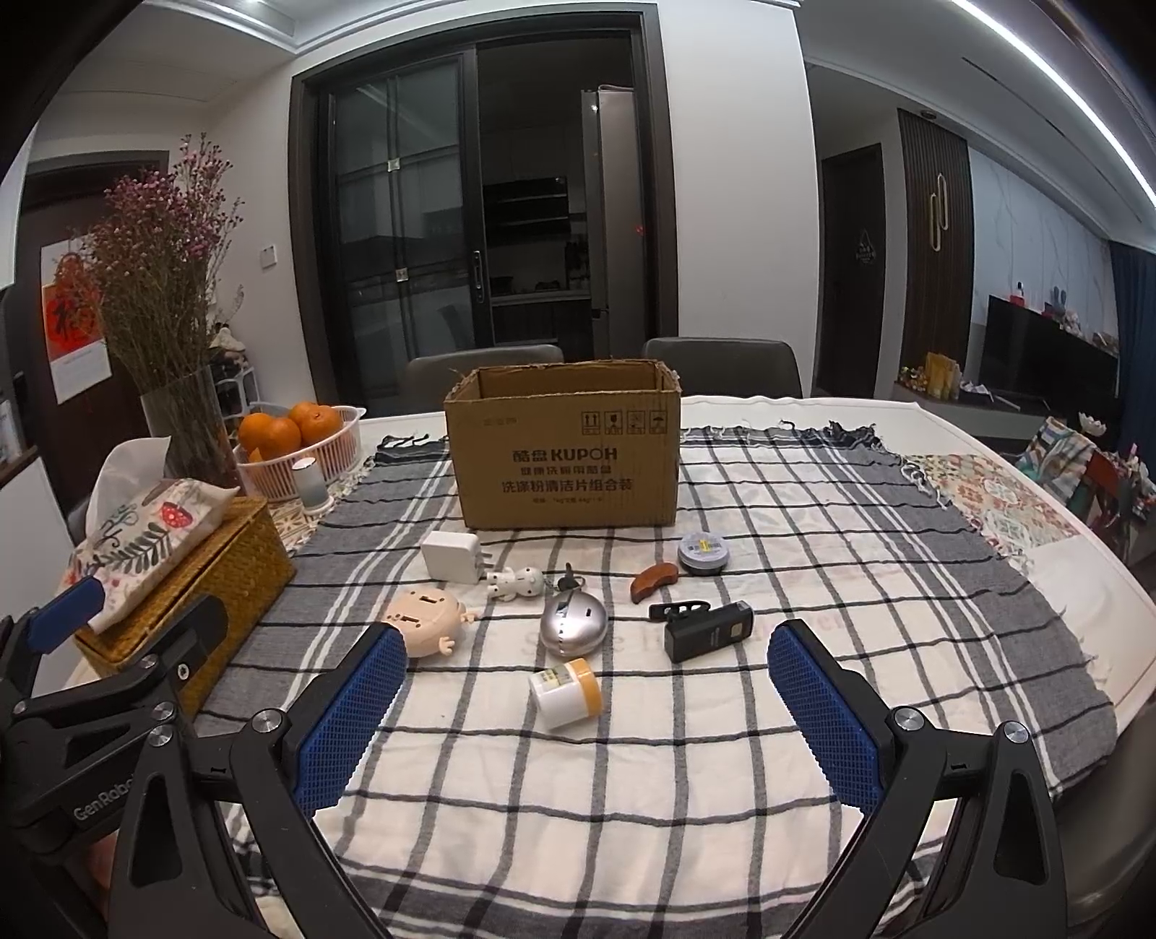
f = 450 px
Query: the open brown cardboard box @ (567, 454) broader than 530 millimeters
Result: No
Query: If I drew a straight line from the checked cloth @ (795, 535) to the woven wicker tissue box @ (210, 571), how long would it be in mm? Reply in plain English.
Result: The 3D distance between the checked cloth @ (795, 535) and the woven wicker tissue box @ (210, 571) comes to 591 millimeters.
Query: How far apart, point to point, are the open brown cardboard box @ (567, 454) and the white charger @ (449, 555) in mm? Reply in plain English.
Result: The distance of the open brown cardboard box @ (567, 454) from the white charger @ (449, 555) is about 149 millimeters.
